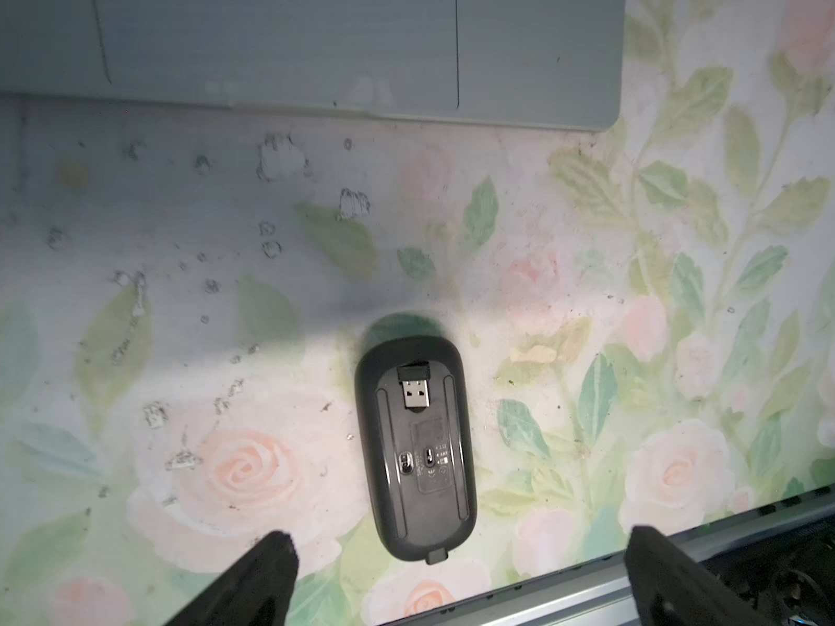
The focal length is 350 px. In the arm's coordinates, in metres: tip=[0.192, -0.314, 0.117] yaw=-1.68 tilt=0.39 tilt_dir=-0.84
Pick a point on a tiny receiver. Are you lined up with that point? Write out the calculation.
Tiny receiver: pixel (415, 392)
Where the gripper would land: (417, 412)
Gap right in the image: about -0.001 m
Gap up in the image: about 0.010 m
Image right, in the arm's axes = (cos(yaw), sin(yaw)) = (cos(-1.68), sin(-1.68)) = (-0.109, -0.994)
Image up, in the arm's axes = (-sin(yaw), cos(yaw)) = (0.994, -0.109)
Move = gap right * image right + gap up * image up = -0.001 * (-0.109, -0.994) + 0.010 * (0.994, -0.109) = (0.010, 0.000) m
Goal = tip + move = (0.192, -0.314) + (0.010, 0.000) = (0.202, -0.314) m
Distance to move = sqrt(0.010^2 + 0.000^2) = 0.010 m
Lined up (within 0.02 m)? 0.010 < 0.02, so yes
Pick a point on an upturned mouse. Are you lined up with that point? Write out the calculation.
Upturned mouse: pixel (422, 488)
Where the gripper would land: (417, 412)
Gap right in the image: about 0.001 m
Gap up in the image: about -0.037 m
Image right, in the arm's axes = (cos(yaw), sin(yaw)) = (cos(-1.68), sin(-1.68)) = (-0.109, -0.994)
Image up, in the arm's axes = (-sin(yaw), cos(yaw)) = (0.994, -0.109)
Move = gap right * image right + gap up * image up = 0.001 * (-0.109, -0.994) + (-0.037) * (0.994, -0.109) = (-0.037, 0.003) m
Goal = tip + move = (0.192, -0.314) + (-0.037, 0.003) = (0.155, -0.311) m
Distance to move = sqrt((-0.037)^2 + 0.003^2) = 0.037 m
Lined up (within 0.02 m)? 0.037 >= 0.02, so no
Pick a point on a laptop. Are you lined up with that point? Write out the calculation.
Laptop: pixel (296, 48)
Where the gripper would land: (417, 412)
Gap right in the image: about -0.045 m
Gap up in the image: about 0.149 m
Image right, in the arm's axes = (cos(yaw), sin(yaw)) = (cos(-1.68), sin(-1.68)) = (-0.109, -0.994)
Image up, in the arm's axes = (-sin(yaw), cos(yaw)) = (0.994, -0.109)
Move = gap right * image right + gap up * image up = -0.045 * (-0.109, -0.994) + 0.149 * (0.994, -0.109) = (0.153, 0.028) m
Goal = tip + move = (0.192, -0.314) + (0.153, 0.028) = (0.345, -0.286) m
Distance to move = sqrt(0.153^2 + 0.028^2) = 0.156 m
Lined up (within 0.02 m)? 0.156 >= 0.02, so no
